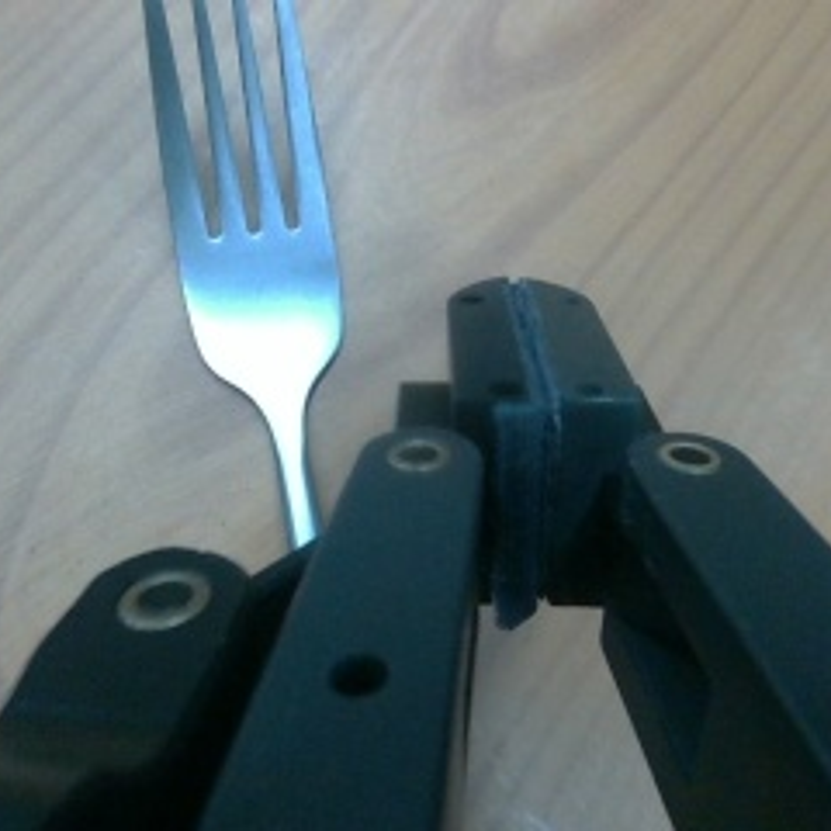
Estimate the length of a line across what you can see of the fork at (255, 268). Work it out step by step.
True size ≈ 2.3 cm
Endpoints: (183, 280), (333, 256)
Apparent size = √((333 − 183)² + (280 − 256)²) = 152 px
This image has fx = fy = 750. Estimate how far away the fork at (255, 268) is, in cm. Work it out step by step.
Depth = focal length × true size ÷ apparent size = 750 × 2.3 ÷ 152 = 11.3 cm
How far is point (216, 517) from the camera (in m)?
0.11
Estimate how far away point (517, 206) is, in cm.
12.8
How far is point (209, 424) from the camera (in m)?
0.11
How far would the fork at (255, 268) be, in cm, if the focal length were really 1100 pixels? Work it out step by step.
Depth = focal length × true size ÷ apparent size = 1100 × 2.3 ÷ 152 = 16.6 cm
